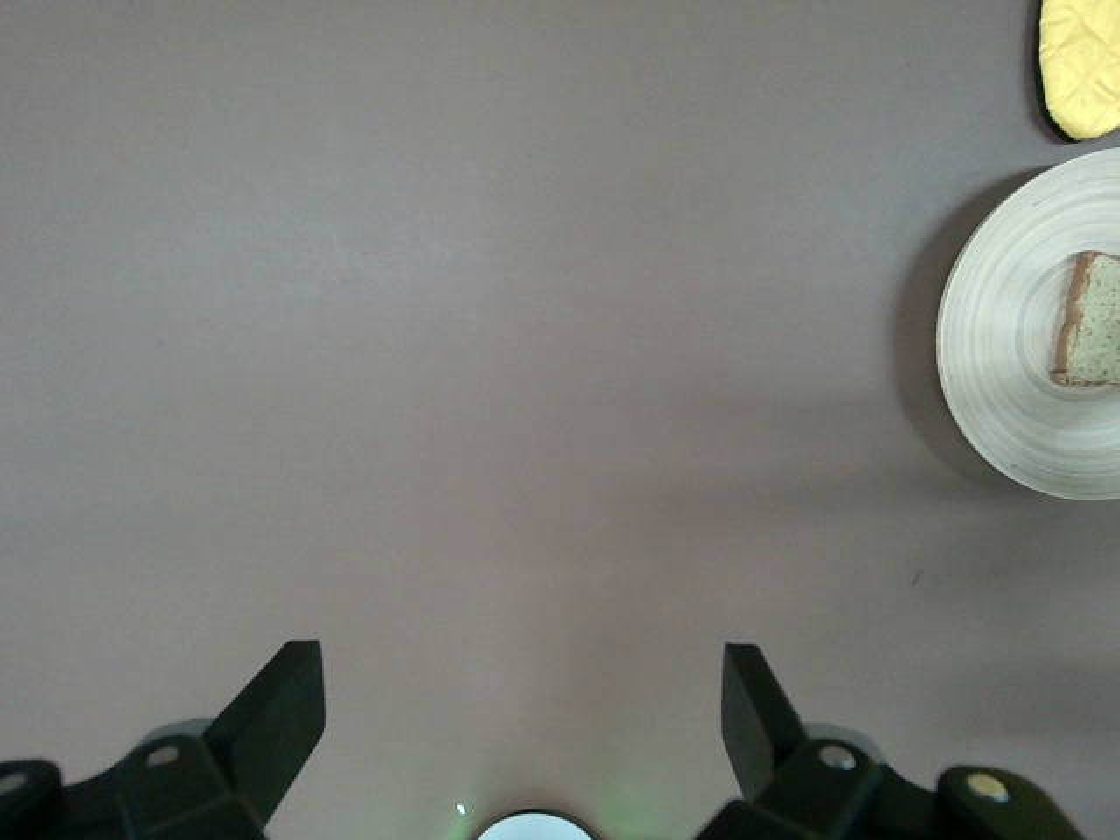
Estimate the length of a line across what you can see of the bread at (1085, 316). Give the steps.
Real size: about 11.4 cm
Endpoints: (1085, 254), (1085, 385)
Apparent size = 385 - 254 = 131 px
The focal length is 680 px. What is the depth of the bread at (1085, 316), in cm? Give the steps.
Distance = focal length * real size / apparent size = 680 * 11.4 / 131 = 59.2 cm
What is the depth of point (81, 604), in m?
0.67
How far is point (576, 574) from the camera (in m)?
0.66
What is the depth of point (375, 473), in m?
0.64
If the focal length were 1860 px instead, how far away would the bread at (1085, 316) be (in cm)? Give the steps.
Distance = focal length * real size / apparent size = 1860 * 11.4 / 131 = 161.9 cm
